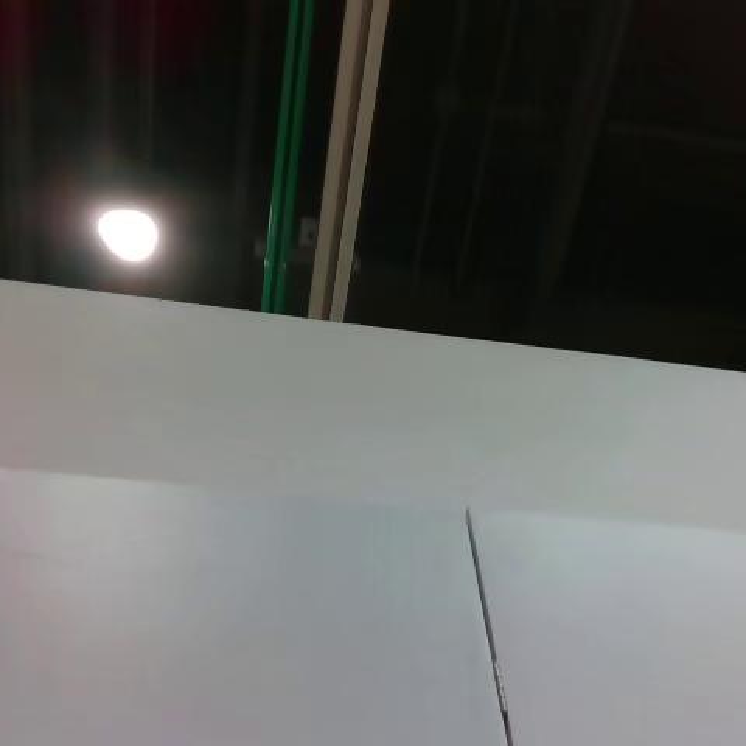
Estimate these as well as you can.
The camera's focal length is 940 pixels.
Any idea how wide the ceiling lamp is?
0.5 feet.
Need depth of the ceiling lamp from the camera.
7.6 feet.
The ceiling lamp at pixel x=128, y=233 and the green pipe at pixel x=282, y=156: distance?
1.4 feet.
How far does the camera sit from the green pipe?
7.4 feet.
